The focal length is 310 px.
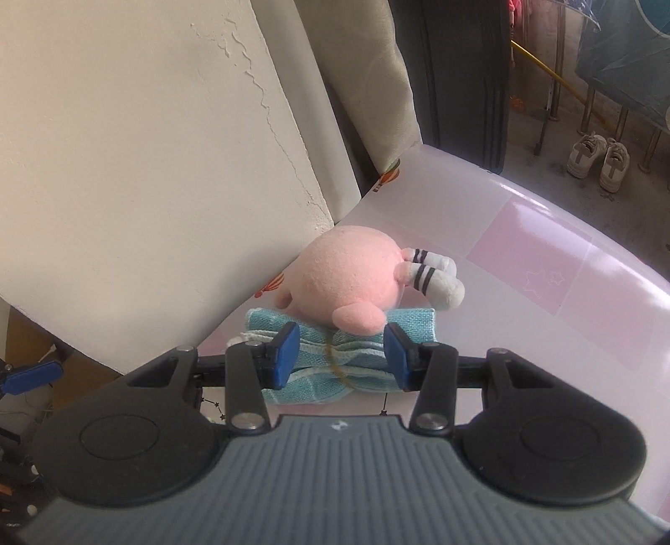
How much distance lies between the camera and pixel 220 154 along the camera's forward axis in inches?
8.01

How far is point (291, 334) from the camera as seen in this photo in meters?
0.122

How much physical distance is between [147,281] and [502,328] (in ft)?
0.953

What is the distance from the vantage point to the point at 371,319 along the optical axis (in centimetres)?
18.5

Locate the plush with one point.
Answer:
(348, 268)

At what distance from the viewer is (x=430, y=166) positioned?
356mm

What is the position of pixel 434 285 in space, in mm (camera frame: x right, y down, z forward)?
(66, 19, 213)

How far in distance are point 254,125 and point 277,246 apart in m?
0.118

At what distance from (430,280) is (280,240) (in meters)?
0.144

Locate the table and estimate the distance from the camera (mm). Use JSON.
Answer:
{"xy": [524, 260], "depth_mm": 256}

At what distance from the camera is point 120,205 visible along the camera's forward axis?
0.172m

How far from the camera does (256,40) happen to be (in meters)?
0.167

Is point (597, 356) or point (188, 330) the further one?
point (188, 330)

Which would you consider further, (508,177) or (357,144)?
(508,177)

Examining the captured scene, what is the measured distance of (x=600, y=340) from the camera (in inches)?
7.51

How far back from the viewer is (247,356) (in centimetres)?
9.0

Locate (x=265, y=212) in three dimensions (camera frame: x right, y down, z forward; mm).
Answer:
(-64, -39, 260)

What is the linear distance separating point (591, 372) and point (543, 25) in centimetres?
127.3

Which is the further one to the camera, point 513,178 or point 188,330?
point 513,178
